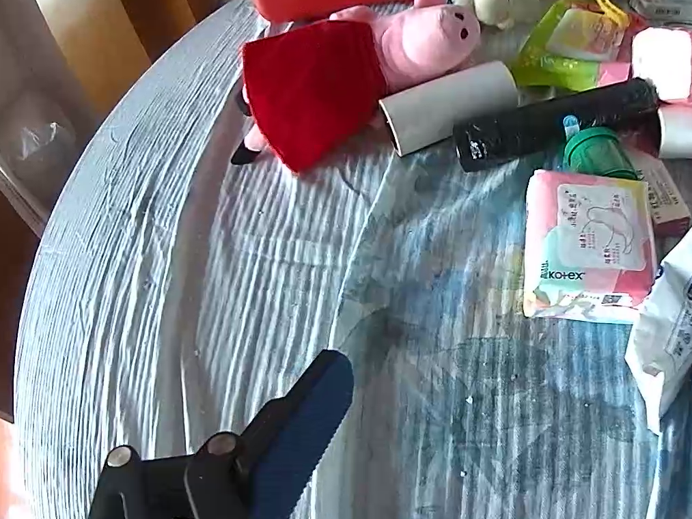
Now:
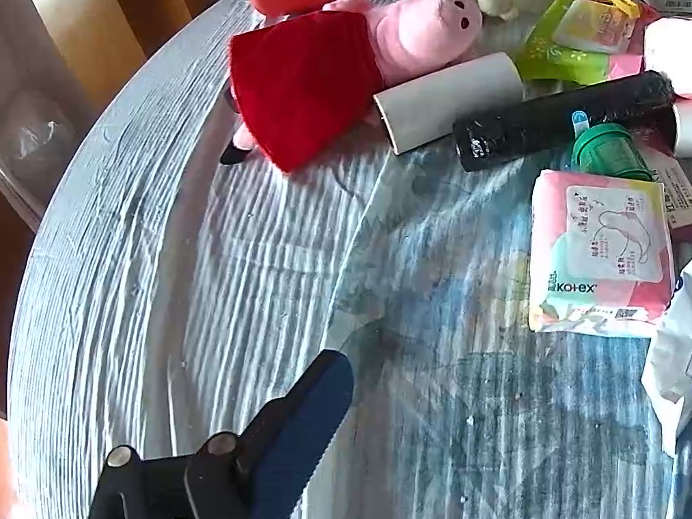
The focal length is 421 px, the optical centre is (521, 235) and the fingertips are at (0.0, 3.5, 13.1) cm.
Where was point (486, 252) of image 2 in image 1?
[484, 246]
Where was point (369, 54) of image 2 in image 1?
[374, 62]
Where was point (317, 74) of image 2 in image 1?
[324, 80]
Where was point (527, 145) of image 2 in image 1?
[521, 147]
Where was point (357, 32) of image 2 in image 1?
[363, 41]
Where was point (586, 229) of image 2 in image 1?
[575, 223]
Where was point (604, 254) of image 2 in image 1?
[591, 245]
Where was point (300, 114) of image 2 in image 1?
[309, 118]
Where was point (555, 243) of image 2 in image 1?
[547, 235]
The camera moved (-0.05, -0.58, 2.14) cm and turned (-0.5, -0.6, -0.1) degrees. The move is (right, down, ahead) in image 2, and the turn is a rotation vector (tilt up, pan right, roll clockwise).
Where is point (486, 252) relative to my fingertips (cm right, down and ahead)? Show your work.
Match in image 1: (484, 246)
Lens distortion: small
Without the rotation = (484, 246) rotated by (0.5, 0.6, 0.1) degrees = (488, 242)
Disparity in y = 242 - 252 = -10 px
Pixels from centre = 242 - 235 = 7 px
Depth = (focal length * move down - pixels from centre * move ahead) / disparity = (421 * (-0.58) - 7 * 2.14) / (-10) = (-244.18 - 14.98) / (-10) = -259.16 / (-10) = 25.9 cm
Right of the camera = (x - centre x) * depth / focal length = (486 - 521) * 25.9 / 421 = -2.2 cm
Down from the camera = (y - centre y) * depth / focal length = (252 - 235) * 25.9 / 421 = 1.0 cm
From the fingertips = (right, down, depth) - fingertips = (-2.2, 1.0, 25.9) - (0.0, 3.5, 13.1) = (-2.2, -2.5, 12.8) cm
Between the fingers? no
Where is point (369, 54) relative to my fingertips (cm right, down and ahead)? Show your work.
Match in image 1: (374, 62)
Lens distortion: too large to triangulate
Estimated depth ~ 26.2 cm
Right of the camera ~ -10.7 cm
Down from the camera ~ -12.7 cm
From the fingertips = (right, down, depth) - fingertips = (-10.7, -12.7, 26.2) - (0.0, 3.5, 13.1) = (-10.7, -16.2, 13.1) cm
Between the fingers? no
